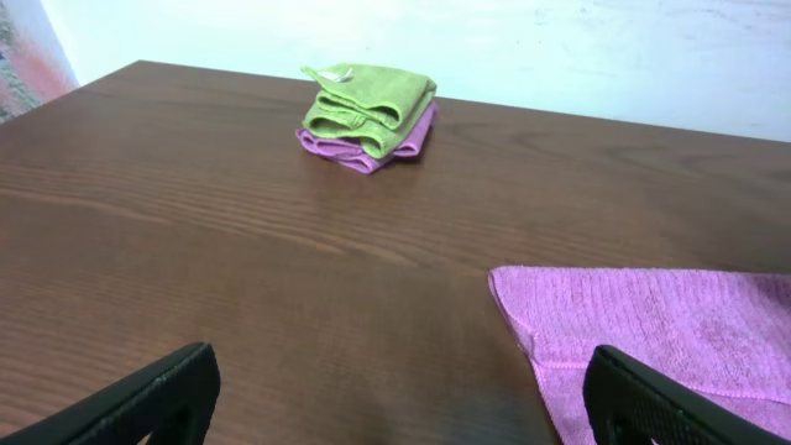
In the wrist camera image, does the gripper need to move up or down to point straight at the small white tag at (330, 76)?
(1) down (2) up

2

How deep is the small white tag at (330, 76) relative to the fingertips, in the gripper's pointing direction?
(1) 28 inches (2) 16 inches

2

How big is the sideways gap from the hand to the cloth at (698, 322), and which way?
(1) 9 inches to the right (2) 9 inches to the left

1

Relative to the gripper, how far over to the left or right is the small white tag at (330, 76)?
(1) 3 inches to the right (2) 3 inches to the left

2

Tell me the distance from the viewpoint to the cloth at (698, 322).
(1) 8 inches (2) 12 inches

2

